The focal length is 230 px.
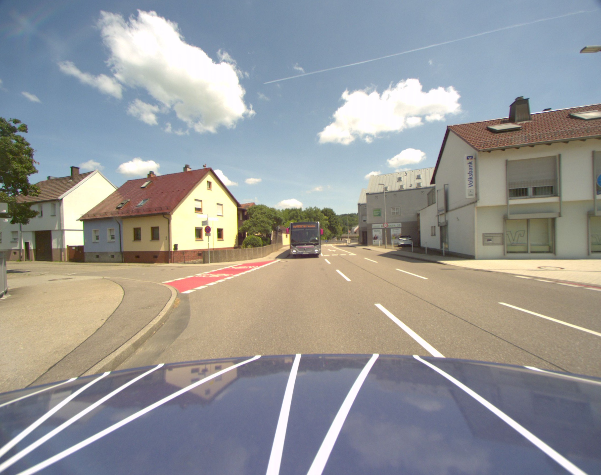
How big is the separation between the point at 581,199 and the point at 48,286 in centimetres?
2452

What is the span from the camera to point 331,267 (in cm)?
1331

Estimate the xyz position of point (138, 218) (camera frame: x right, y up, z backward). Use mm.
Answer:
(-14742, 1660, -20618)

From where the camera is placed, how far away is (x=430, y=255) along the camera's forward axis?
1890 cm

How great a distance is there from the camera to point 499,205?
12.5 meters

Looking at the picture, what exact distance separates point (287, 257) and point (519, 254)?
1546 cm

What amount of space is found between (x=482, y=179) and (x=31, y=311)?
61.1ft

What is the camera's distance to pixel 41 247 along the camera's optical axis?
1049 inches

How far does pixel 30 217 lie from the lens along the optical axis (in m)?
14.5

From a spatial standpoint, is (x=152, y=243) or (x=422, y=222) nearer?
(x=152, y=243)

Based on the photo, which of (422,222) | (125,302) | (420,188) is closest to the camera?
(125,302)

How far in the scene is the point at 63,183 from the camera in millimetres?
27867

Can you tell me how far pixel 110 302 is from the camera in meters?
6.09

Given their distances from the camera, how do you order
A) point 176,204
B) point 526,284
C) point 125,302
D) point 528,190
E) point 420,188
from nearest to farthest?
1. point 125,302
2. point 526,284
3. point 528,190
4. point 176,204
5. point 420,188

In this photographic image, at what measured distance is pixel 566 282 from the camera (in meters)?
7.79

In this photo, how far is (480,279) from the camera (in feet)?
28.4

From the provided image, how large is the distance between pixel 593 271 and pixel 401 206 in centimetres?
2629

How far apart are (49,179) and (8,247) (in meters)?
9.93

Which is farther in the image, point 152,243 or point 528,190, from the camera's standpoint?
point 152,243

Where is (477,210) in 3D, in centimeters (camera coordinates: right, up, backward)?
(1004, 154, -1310)

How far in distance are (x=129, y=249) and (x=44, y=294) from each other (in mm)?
15742

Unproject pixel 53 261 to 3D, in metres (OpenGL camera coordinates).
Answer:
(-27.72, -2.68, -25.37)

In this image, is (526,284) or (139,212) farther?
(139,212)
